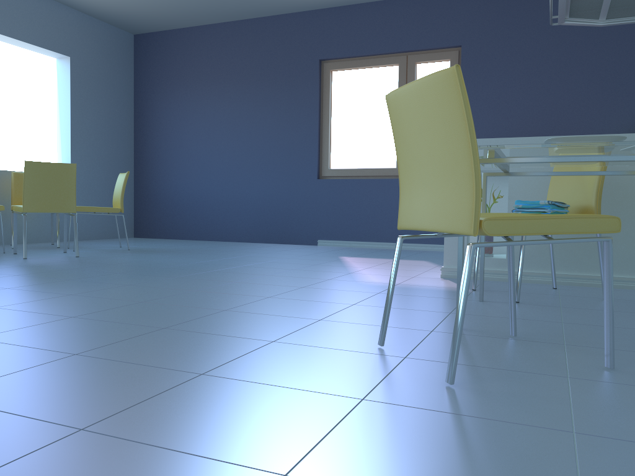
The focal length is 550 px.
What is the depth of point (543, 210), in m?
2.537
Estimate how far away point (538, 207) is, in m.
2.538
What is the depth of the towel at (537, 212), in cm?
255.5
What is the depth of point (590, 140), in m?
1.701
